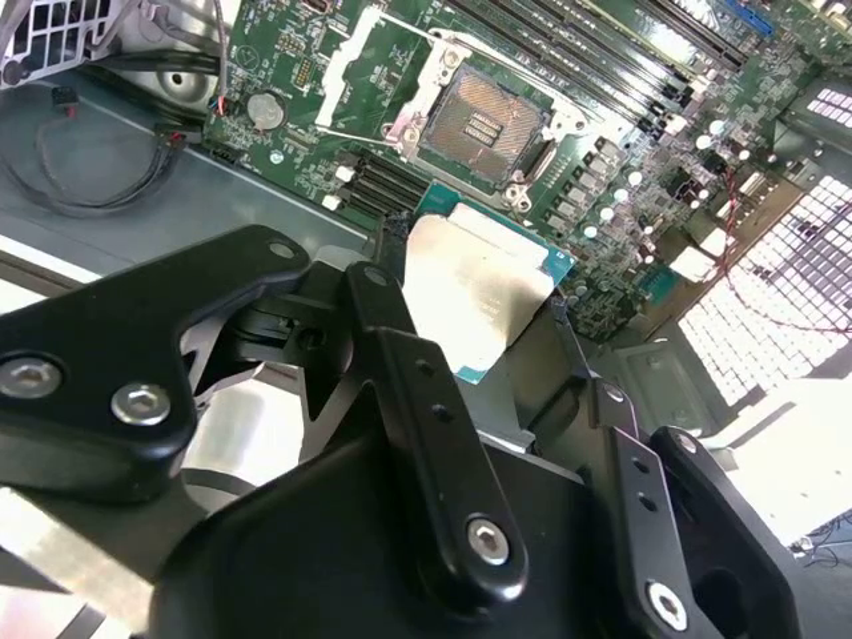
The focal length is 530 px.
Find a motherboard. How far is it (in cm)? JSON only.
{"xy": [595, 123], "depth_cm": 29.7}
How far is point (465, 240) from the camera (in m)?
0.152
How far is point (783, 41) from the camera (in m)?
0.270
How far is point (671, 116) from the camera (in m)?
0.282
